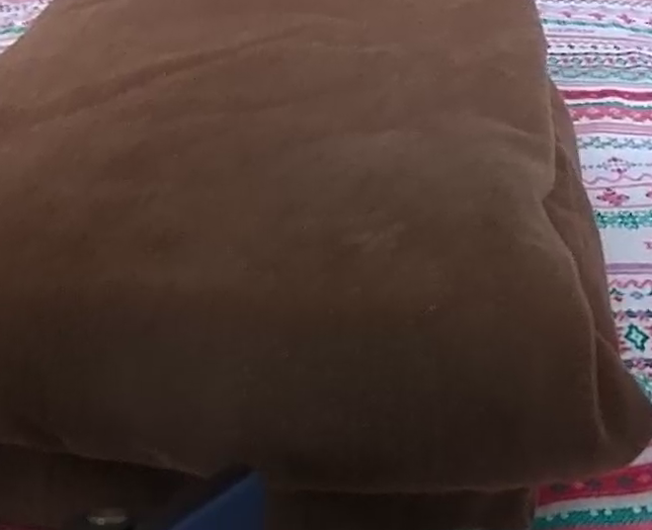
How far away from the viewer does the spot at pixel (441, 350) sit (cm)? No need to be exact. Write numbers in words.
seventeen centimetres
I'd like to know which is nearer the camera: the spot at pixel (358, 214) or the spot at pixel (636, 340).
the spot at pixel (358, 214)
Tell me the distance from the camera to the spot at pixel (20, 271). Answer in cm. No need to be exact. Write numbers in words.
nineteen centimetres
Which is further off, the spot at pixel (191, 160) or the spot at pixel (376, 368)?
the spot at pixel (191, 160)
What's the depth of the spot at pixel (251, 202) in this frame (cm)? No need to be exact. Write numbers in words.
twenty-one centimetres
